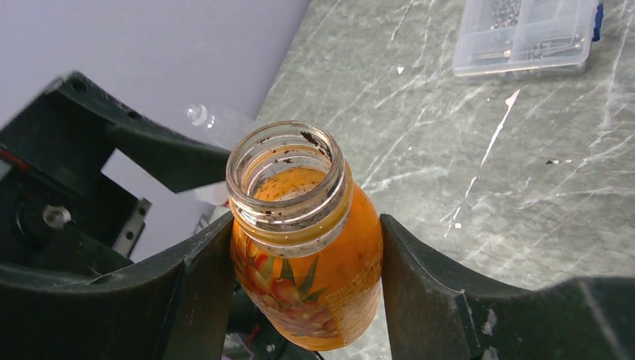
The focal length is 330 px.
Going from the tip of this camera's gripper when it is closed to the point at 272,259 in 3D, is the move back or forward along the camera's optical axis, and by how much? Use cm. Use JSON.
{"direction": "back", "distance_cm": 4.3}

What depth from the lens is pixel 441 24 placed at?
1.574ft

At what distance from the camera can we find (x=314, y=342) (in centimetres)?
13.6

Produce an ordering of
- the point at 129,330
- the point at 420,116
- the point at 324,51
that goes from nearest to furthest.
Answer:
1. the point at 129,330
2. the point at 420,116
3. the point at 324,51

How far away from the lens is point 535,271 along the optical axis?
0.326 metres

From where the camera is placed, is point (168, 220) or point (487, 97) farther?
point (168, 220)

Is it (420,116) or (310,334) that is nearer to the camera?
(310,334)

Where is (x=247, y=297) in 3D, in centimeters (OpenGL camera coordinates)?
(-13.0, -20.3, -55.5)

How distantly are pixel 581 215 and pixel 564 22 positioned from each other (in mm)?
202

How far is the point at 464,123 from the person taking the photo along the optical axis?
16.44 inches

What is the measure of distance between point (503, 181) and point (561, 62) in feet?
0.443

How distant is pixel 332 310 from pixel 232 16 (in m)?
0.691

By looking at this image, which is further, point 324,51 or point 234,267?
point 324,51

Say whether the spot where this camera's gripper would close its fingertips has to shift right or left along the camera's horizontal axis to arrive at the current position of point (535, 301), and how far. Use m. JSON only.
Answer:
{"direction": "right", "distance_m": 0.033}

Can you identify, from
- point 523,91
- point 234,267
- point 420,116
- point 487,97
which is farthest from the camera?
point 420,116

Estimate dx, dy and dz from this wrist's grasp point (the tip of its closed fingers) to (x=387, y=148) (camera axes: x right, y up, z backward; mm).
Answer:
(101, 63, -336)

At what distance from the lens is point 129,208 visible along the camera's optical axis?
22.9 centimetres

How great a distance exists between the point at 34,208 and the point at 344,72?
506 mm

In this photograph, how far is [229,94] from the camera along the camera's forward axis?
713mm

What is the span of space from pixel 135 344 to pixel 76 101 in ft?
0.592

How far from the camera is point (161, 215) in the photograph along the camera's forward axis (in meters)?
0.718

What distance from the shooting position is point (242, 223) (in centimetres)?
10.1

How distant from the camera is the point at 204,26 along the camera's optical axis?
0.635 metres

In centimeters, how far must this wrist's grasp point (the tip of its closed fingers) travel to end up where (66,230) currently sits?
14.1

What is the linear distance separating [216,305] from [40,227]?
5.55 inches

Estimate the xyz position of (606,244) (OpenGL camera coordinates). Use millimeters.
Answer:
(262, -61, -297)

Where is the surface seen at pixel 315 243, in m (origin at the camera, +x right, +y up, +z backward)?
(-0.002, -0.020, -0.102)
